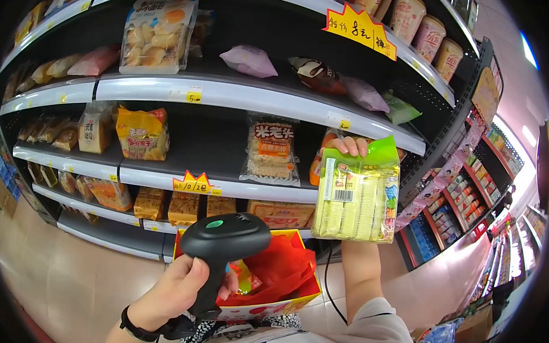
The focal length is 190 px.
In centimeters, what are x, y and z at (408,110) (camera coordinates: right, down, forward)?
(37.9, -16.7, 40.7)

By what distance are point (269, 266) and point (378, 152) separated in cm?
49.0

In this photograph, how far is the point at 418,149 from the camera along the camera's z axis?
0.461 metres

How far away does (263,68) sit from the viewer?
1.009 feet

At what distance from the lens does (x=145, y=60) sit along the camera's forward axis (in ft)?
0.776

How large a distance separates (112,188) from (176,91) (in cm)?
45.2

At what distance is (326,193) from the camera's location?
0.901ft

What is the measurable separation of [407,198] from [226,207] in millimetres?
755

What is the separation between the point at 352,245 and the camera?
333 mm

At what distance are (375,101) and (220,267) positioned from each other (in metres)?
0.461

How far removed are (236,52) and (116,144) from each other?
1.623 ft

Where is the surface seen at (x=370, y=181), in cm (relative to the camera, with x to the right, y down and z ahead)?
(13.8, 1.4, 24.2)

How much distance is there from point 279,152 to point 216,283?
0.375 m

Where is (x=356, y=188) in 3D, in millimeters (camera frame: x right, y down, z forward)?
(117, 24, 249)

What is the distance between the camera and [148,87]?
0.256 metres

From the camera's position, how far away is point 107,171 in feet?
1.226

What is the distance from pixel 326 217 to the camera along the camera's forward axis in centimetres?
27.2

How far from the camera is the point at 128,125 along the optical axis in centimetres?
32.9
